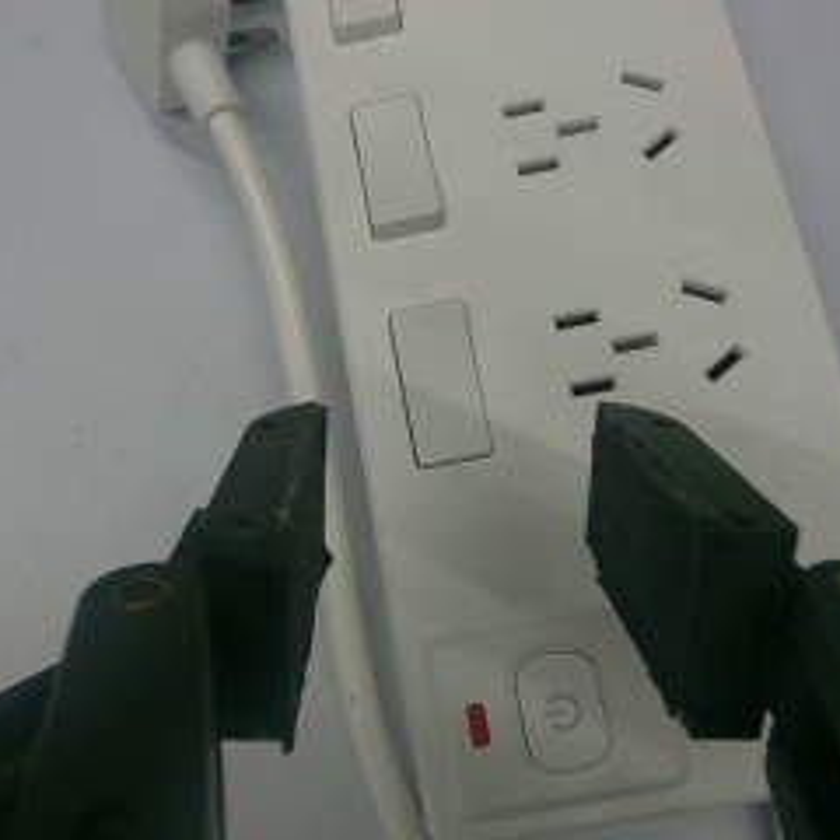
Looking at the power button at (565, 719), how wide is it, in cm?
1.3 centimetres

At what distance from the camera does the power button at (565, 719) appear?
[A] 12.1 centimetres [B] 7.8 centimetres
A

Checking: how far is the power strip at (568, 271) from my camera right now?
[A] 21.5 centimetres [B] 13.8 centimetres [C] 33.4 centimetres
B

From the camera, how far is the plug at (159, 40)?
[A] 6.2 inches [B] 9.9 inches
A

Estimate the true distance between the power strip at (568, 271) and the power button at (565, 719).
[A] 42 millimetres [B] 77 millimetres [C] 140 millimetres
B

